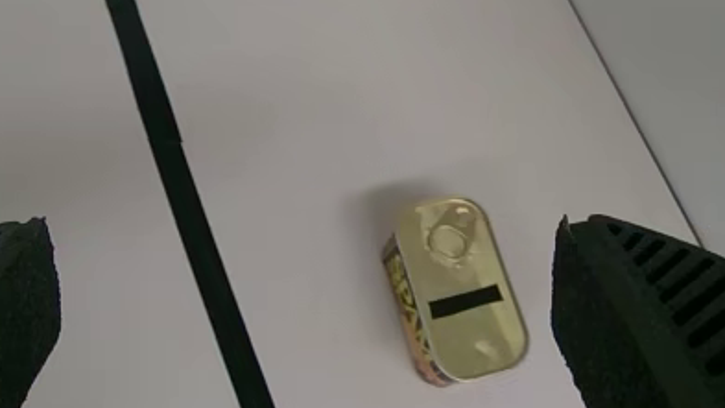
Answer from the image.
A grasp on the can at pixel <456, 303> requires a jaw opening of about 6.2 cm.
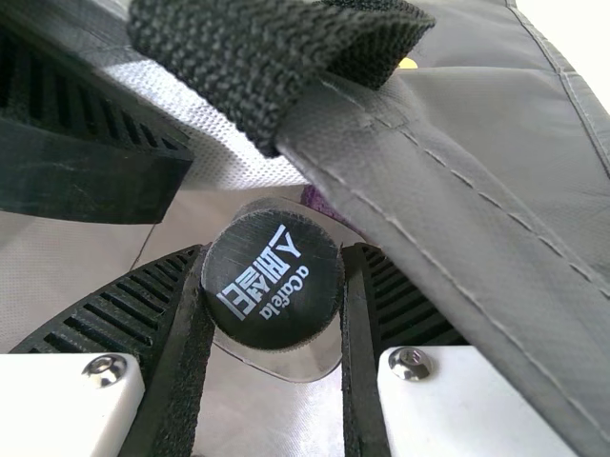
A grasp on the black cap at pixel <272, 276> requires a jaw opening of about 3.7 cm.
